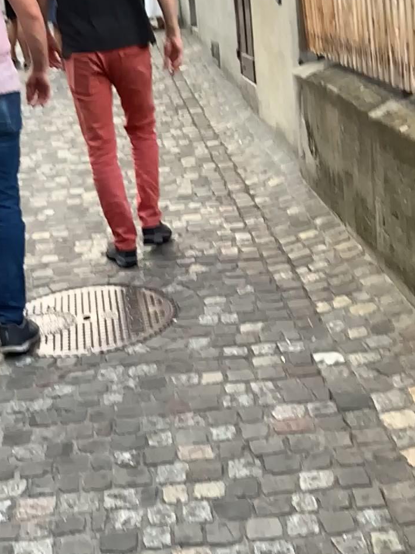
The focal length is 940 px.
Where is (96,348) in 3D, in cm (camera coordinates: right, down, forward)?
(-42, 27, 349)

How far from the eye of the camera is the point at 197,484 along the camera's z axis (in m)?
2.59

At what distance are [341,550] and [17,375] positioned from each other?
148cm

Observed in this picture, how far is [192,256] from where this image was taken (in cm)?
432

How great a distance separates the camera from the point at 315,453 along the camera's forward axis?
2692mm

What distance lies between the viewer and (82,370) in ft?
10.9

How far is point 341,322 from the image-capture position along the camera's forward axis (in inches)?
138

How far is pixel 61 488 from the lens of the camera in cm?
261

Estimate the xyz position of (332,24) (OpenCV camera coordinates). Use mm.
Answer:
(598, -1207, 4529)

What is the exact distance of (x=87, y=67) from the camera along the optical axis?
4032 mm

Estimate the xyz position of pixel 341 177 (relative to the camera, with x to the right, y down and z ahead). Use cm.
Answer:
(63, -46, 441)

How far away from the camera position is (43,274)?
429cm

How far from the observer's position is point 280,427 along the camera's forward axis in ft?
9.34
